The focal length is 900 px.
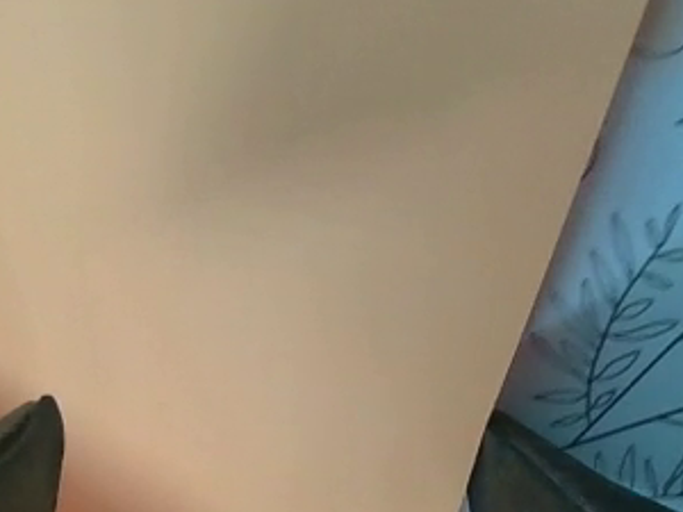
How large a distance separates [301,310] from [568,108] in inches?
2.41

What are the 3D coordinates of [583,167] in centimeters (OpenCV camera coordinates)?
(3.3, -1.2, 12.5)

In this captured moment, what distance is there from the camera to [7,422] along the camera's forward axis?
128 mm

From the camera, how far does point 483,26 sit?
0.124m

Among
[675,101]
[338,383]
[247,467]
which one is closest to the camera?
[675,101]

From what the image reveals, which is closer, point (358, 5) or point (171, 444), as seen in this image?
point (358, 5)

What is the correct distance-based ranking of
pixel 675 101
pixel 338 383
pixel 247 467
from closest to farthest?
pixel 675 101
pixel 338 383
pixel 247 467

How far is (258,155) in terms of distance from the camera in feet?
0.507

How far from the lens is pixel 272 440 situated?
178 mm

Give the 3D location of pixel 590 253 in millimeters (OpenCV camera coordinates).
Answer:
(35, 0, 129)

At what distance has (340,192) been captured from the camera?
0.147 metres

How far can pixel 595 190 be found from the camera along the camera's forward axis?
126 mm

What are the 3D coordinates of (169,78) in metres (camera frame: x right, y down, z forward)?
(-0.031, -0.032, 0.161)

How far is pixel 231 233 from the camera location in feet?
0.541

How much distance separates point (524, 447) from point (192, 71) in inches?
3.32

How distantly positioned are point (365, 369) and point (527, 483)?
0.049 metres

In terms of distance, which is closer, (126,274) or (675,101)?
(675,101)

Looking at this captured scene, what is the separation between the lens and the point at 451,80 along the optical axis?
12.9 cm

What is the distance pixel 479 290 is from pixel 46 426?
0.071 meters

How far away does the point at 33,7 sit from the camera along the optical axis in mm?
176

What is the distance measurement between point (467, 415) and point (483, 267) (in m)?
0.027

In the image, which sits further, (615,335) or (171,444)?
(171,444)
